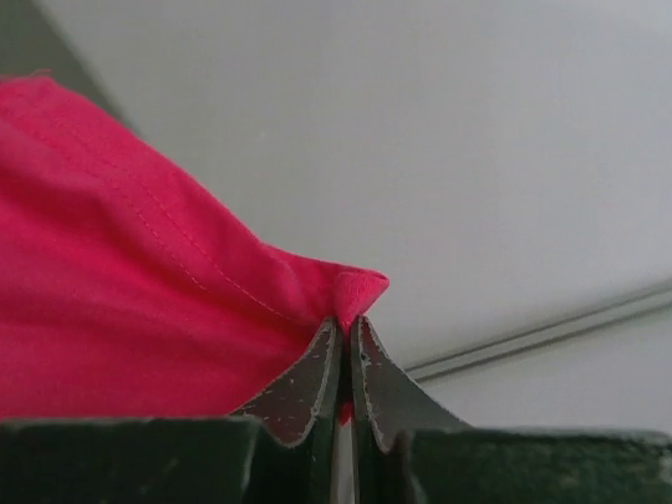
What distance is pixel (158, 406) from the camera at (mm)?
I'd estimate 177 mm.
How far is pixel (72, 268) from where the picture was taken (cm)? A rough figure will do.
The depth is 18 cm.
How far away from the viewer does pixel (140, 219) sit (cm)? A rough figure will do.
18 cm or so.
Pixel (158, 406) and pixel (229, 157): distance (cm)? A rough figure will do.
55 cm or so.
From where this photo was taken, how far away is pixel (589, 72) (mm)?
537 mm from the camera.
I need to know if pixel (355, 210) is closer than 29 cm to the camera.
no
